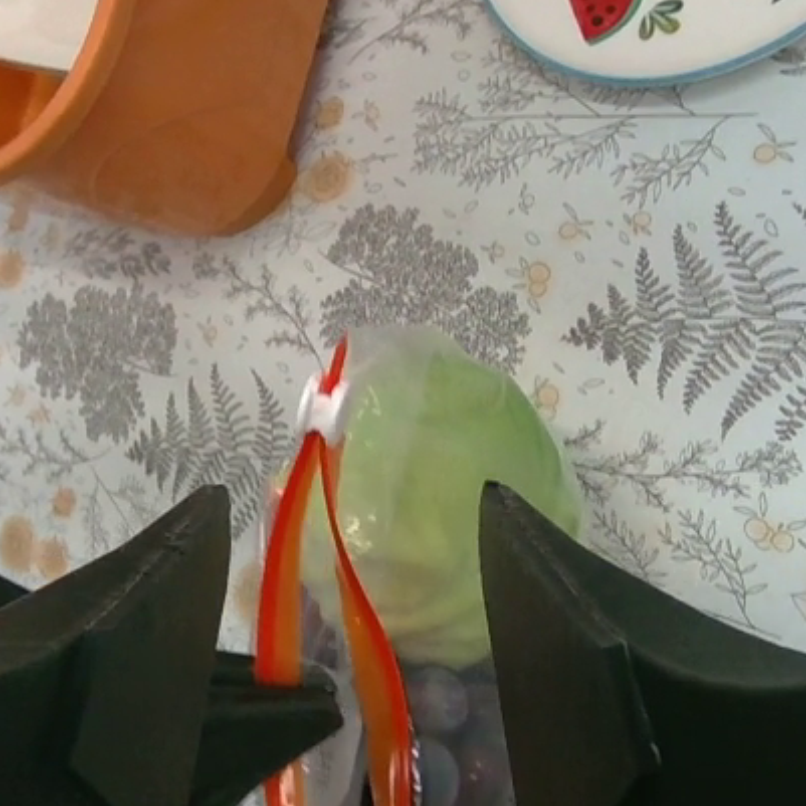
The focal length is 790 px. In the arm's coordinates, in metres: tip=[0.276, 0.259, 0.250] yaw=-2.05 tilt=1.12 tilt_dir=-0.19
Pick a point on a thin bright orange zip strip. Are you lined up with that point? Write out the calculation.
Thin bright orange zip strip: at (276, 664)
Going straight down, the gripper lands at: (627, 521)
Gap right in the image ≈ -0.047 m
Gap up in the image ≈ -0.038 m
Image right, in the arm's axes = (cos(yaw), sin(yaw)) = (cos(-2.05), sin(-2.05)) = (-0.461, -0.887)
Image up, in the arm's axes = (-sin(yaw), cos(yaw)) = (0.887, -0.461)
Move = gap right * image right + gap up * image up = -0.047 * (-0.461, -0.887) + (-0.038) * (0.887, -0.461) = (-0.012, 0.059) m
Target = tip + move = (0.276, 0.259) + (-0.012, 0.059) = (0.264, 0.318) m
Distance to move = sqrt((-0.012)^2 + 0.059^2) = 0.060 m
Lined up (within 0.02 m)? 0.060 >= 0.02, so no
